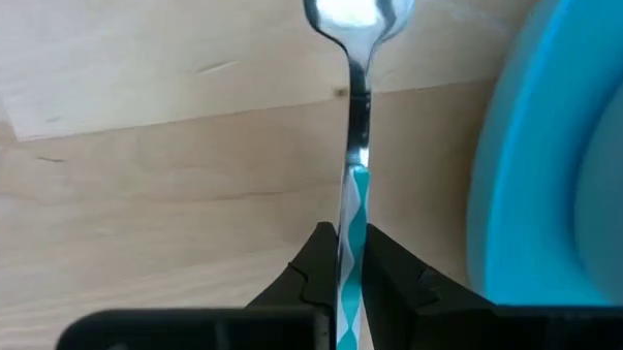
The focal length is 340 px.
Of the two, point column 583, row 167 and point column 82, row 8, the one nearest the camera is point column 82, row 8.
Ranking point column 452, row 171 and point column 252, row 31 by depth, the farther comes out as point column 452, row 171.
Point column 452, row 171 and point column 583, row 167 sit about 4.9 cm from each other.
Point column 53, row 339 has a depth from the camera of 10.9 cm.
